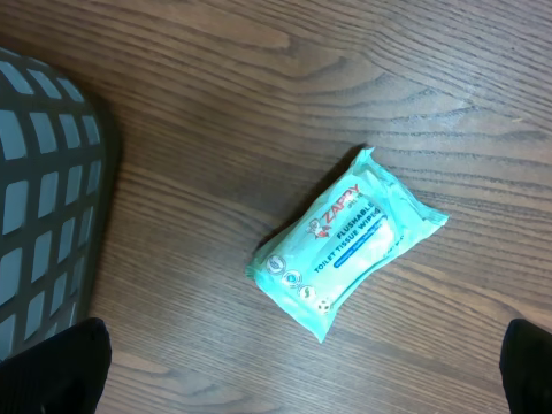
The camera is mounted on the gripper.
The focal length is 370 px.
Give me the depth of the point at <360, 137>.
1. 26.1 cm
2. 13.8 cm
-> 1
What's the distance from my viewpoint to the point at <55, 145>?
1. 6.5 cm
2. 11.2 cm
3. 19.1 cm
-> 3
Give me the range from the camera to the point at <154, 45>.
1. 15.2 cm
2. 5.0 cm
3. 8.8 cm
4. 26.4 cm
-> 4
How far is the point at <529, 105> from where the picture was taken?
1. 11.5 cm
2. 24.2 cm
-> 2
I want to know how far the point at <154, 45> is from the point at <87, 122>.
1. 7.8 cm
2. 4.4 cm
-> 1
